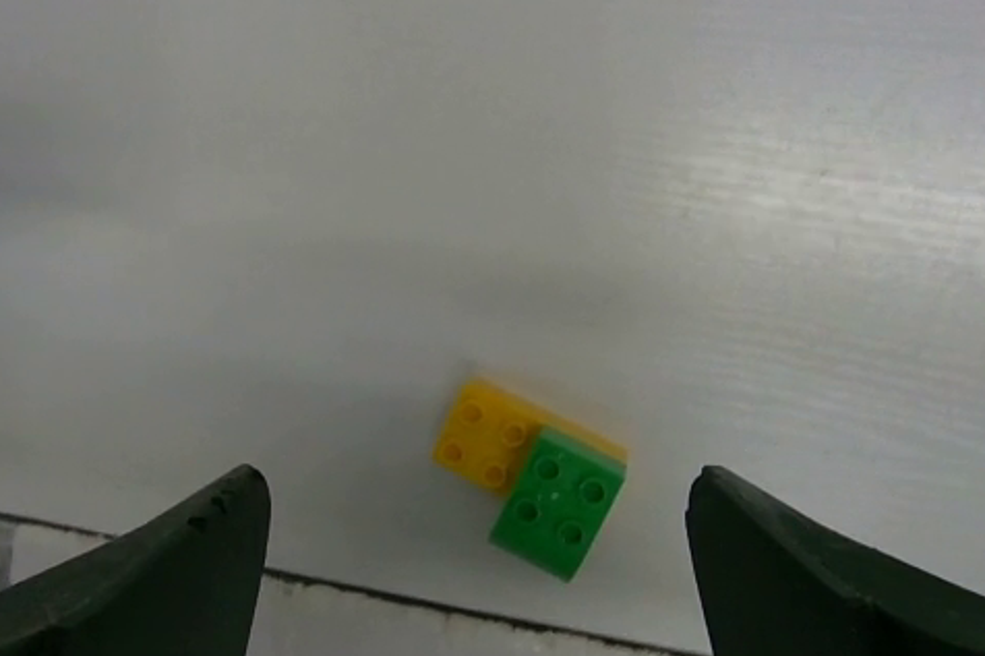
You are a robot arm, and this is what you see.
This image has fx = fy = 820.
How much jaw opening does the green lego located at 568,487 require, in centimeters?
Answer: 3 centimeters
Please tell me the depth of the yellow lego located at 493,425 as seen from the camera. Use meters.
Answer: 0.28 meters
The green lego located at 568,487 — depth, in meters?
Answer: 0.27 meters
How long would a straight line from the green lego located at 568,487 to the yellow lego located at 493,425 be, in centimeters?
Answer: 3 centimeters
